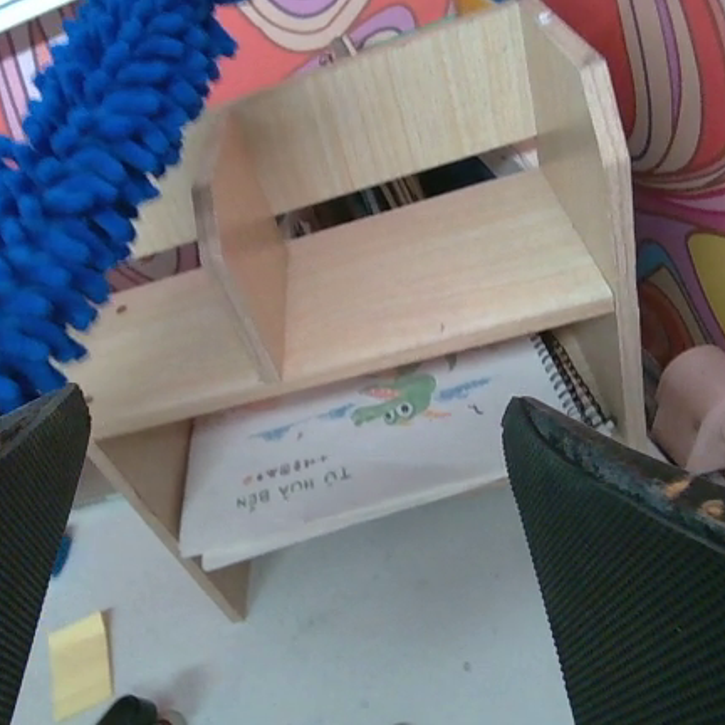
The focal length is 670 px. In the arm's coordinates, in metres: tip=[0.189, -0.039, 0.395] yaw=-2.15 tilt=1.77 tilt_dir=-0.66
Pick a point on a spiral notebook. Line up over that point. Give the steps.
Spiral notebook: pixel (294, 469)
Where the gripper would land: below the picture
Error right in the picture ~ -0.094 m
Error up in the picture ~ 0.205 m
Picture right, in the arm's axes = (cos(yaw), sin(yaw)) = (cos(-2.15), sin(-2.15)) = (-0.547, -0.837)
Picture up, in the arm's axes = (-sin(yaw), cos(yaw)) = (0.837, -0.547)
Move = error right * picture right + error up * picture up = -0.094 * (-0.547, -0.837) + 0.205 * (0.837, -0.547) = (0.223, -0.033) m
Target = tip + move = (0.189, -0.039) + (0.223, -0.033) = (0.412, -0.072) m
Length of the move = sqrt(0.223**2 + (-0.033)**2) = 0.225 m
Lined up already (within 0.02 m)? 0.225 >= 0.02, so no
